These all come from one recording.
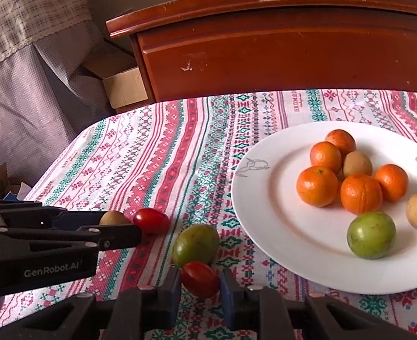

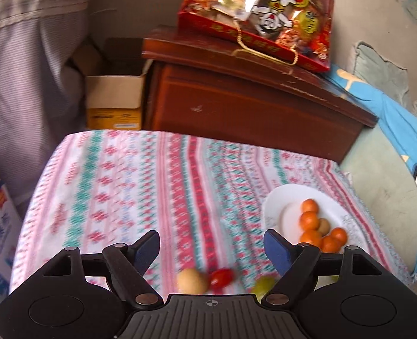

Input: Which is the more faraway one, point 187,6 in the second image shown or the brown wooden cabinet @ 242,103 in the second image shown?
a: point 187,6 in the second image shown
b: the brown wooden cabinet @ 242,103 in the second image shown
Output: a: point 187,6 in the second image shown
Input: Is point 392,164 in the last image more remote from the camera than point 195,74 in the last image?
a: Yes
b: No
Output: a: Yes
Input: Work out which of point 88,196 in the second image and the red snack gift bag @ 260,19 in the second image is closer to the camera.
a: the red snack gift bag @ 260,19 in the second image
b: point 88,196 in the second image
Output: b: point 88,196 in the second image
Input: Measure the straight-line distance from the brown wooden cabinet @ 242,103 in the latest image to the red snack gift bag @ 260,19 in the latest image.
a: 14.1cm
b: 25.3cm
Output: b: 25.3cm
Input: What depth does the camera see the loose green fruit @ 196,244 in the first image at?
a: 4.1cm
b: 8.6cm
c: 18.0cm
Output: c: 18.0cm
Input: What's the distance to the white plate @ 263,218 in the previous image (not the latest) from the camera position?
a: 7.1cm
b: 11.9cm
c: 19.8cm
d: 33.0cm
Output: c: 19.8cm
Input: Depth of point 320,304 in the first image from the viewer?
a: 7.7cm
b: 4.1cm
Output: a: 7.7cm
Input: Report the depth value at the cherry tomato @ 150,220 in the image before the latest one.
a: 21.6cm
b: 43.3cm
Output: a: 21.6cm
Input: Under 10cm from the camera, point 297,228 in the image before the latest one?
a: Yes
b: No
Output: b: No
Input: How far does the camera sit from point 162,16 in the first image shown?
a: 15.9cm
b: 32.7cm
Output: b: 32.7cm
